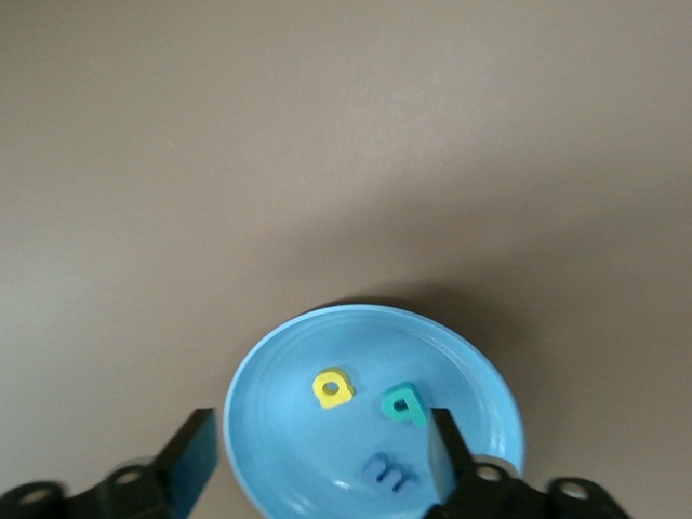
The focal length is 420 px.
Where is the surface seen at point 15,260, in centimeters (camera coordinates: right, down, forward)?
(-24.6, -0.3, 30.6)

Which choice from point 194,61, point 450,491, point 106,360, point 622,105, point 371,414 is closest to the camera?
point 450,491

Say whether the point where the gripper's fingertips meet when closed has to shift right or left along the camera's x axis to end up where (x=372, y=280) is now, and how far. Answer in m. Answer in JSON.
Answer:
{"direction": "right", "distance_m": 0.025}

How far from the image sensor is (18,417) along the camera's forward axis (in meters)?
0.34

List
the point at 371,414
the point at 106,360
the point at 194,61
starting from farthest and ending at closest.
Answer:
the point at 106,360 > the point at 371,414 > the point at 194,61

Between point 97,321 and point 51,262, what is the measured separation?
54 mm

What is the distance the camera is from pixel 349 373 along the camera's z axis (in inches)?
11.28

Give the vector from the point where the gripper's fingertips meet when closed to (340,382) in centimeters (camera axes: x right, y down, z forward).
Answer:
(0.4, 1.7, 11.7)

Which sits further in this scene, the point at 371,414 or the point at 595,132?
the point at 371,414

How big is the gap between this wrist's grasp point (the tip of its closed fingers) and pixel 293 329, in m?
0.11

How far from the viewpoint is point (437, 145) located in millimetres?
249

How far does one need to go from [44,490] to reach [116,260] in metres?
0.22

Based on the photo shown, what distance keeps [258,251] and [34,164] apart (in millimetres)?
168

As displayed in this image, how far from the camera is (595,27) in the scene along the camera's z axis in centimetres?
22.3

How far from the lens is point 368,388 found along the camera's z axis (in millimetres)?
288

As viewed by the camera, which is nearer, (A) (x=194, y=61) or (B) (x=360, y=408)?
(A) (x=194, y=61)

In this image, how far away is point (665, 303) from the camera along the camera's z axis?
252mm

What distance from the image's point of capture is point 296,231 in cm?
27.3

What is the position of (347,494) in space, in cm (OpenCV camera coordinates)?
(-0.1, 17.0, 30.7)

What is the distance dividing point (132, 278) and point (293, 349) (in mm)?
127

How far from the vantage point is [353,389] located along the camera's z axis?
0.29 metres

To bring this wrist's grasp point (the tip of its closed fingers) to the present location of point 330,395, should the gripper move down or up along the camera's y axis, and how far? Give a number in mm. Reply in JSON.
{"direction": "down", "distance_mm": 27}

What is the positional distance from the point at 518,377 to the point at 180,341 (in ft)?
0.78

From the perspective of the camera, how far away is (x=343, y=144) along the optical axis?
0.26m

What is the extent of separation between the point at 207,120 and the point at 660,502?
39.2 cm

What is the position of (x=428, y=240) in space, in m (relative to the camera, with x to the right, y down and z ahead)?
(0.050, -0.015, 0.263)

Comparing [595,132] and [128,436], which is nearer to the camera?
[595,132]
